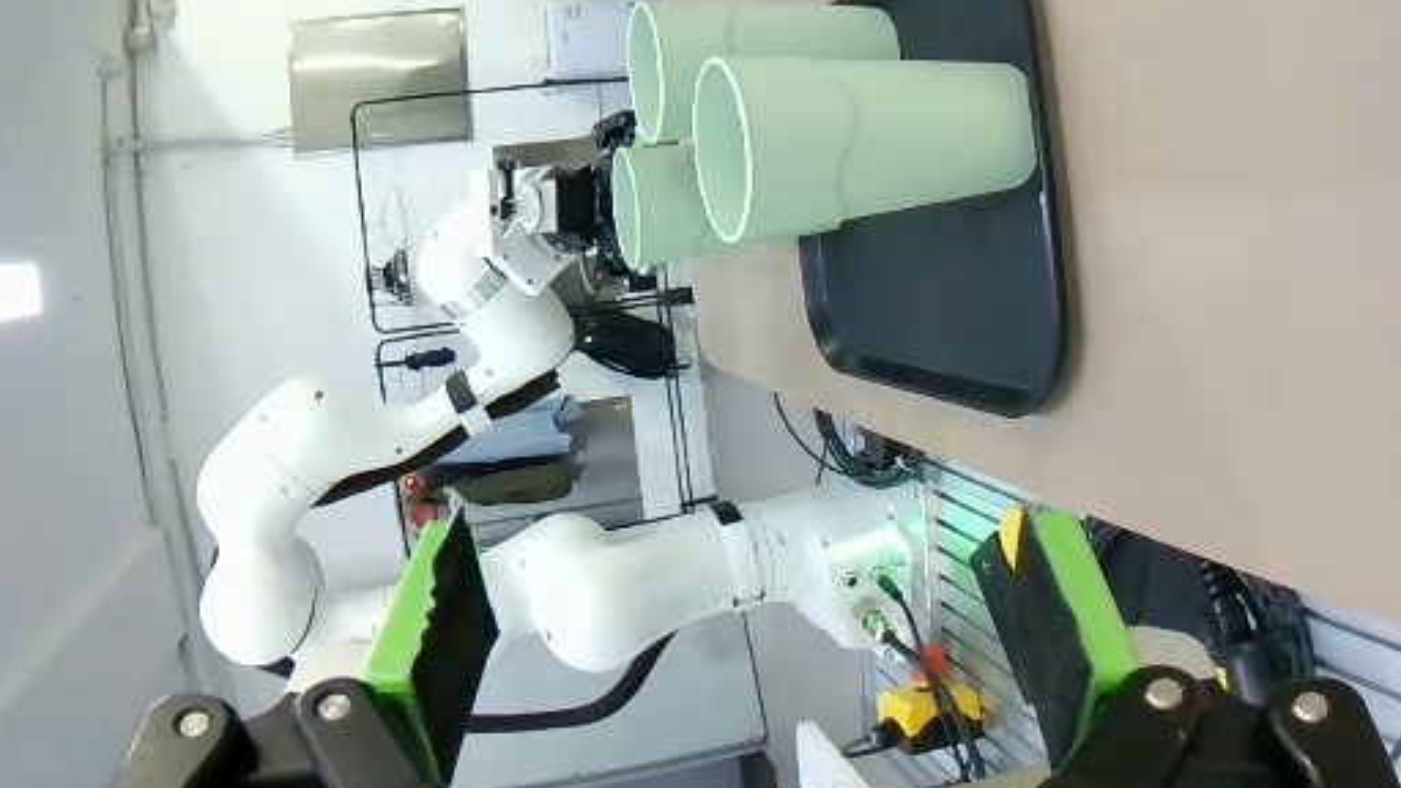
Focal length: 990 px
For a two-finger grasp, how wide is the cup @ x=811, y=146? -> 71 millimeters
